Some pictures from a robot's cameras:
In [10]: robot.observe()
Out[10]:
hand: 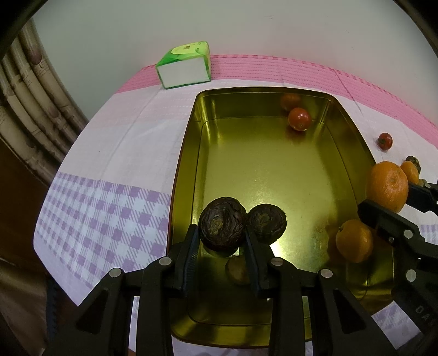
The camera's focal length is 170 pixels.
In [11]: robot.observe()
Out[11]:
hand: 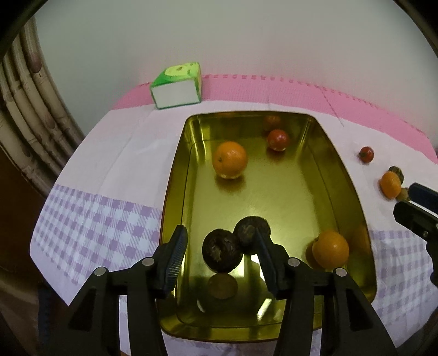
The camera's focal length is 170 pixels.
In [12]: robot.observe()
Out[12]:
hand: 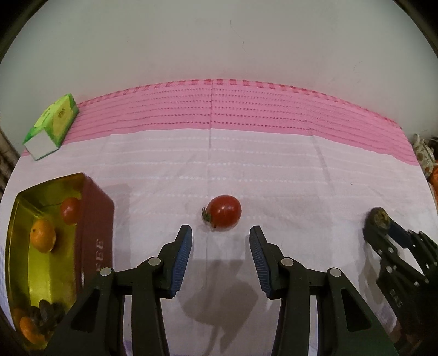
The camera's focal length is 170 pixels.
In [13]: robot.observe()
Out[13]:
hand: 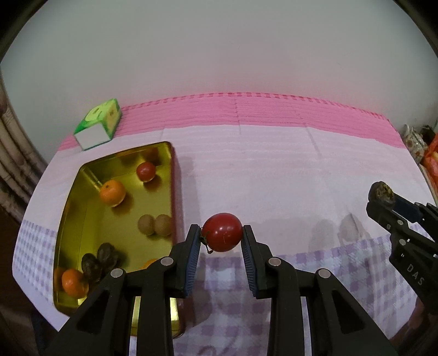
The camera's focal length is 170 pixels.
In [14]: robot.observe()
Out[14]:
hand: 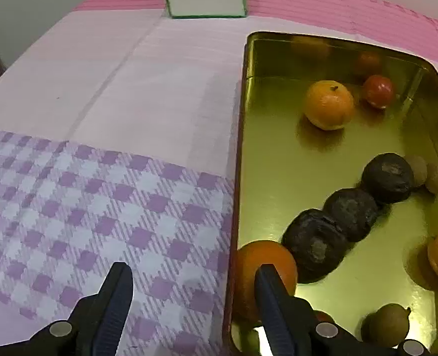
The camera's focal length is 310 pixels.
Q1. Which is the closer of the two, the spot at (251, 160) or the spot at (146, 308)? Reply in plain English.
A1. Checking the spot at (251, 160) against the spot at (146, 308), the one with less depth is the spot at (146, 308).

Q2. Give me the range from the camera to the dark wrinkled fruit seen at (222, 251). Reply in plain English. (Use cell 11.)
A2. The dark wrinkled fruit seen at (222, 251) is at a depth of 5 inches.

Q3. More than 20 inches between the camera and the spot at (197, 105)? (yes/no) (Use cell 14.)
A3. no

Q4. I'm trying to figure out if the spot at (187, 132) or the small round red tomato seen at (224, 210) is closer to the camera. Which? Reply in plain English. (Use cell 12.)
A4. Looking at the spot at (187, 132) and the small round red tomato seen at (224, 210), the camera sits closer to the small round red tomato seen at (224, 210).

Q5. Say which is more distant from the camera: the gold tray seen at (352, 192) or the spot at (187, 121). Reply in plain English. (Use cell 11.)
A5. From the camera's viewpoint, the farther of the gold tray seen at (352, 192) and the spot at (187, 121) is the spot at (187, 121).

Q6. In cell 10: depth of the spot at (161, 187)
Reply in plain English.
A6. Along the camera's viewing axis, the spot at (161, 187) is 7 inches out.

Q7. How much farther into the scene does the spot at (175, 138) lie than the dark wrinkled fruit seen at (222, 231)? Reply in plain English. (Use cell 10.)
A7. The additional distance from the camera to the spot at (175, 138), beyond the dark wrinkled fruit seen at (222, 231), is 4 inches.

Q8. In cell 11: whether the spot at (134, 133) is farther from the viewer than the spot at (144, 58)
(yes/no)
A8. no

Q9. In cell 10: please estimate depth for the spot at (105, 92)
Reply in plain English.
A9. The spot at (105, 92) is at a depth of 20 inches.

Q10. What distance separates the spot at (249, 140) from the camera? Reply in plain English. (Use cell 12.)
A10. From where the picture was taken, the spot at (249, 140) is about 8 inches away.

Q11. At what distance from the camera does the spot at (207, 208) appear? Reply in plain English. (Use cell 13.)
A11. The distance between the lens and the spot at (207, 208) is 8 inches.

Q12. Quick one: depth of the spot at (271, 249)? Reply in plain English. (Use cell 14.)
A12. The distance between the lens and the spot at (271, 249) is 6 inches.

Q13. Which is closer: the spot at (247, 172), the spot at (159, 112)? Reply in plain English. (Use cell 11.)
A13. Between the spot at (247, 172) and the spot at (159, 112), the one that comes first in depth is the spot at (247, 172).

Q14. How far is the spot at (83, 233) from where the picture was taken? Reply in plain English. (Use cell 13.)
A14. The distance from the camera to the spot at (83, 233) is 7 inches.

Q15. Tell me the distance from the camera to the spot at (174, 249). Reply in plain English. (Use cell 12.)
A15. Measured from the camera, the spot at (174, 249) is 3 inches away.

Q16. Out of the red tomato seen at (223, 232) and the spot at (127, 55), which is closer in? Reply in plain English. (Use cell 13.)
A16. Between the red tomato seen at (223, 232) and the spot at (127, 55), the lens is nearest to the red tomato seen at (223, 232).

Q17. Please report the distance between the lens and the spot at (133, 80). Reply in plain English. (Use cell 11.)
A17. The photo places the spot at (133, 80) at a depth of 17 inches.

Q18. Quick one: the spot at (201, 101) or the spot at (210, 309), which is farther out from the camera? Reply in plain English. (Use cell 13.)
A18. Comparing the spot at (201, 101) and the spot at (210, 309), the more distant object is the spot at (201, 101).

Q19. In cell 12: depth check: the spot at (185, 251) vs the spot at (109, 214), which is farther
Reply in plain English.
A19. Ranking the spot at (185, 251) and the spot at (109, 214) by depth, the farther comes out as the spot at (109, 214).

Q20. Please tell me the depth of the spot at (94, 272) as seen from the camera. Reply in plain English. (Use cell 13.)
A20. The distance from the camera to the spot at (94, 272) is 5 inches.

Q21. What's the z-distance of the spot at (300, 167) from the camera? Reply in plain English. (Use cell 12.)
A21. The photo places the spot at (300, 167) at a depth of 7 inches.

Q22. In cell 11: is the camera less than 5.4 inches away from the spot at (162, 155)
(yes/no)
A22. no

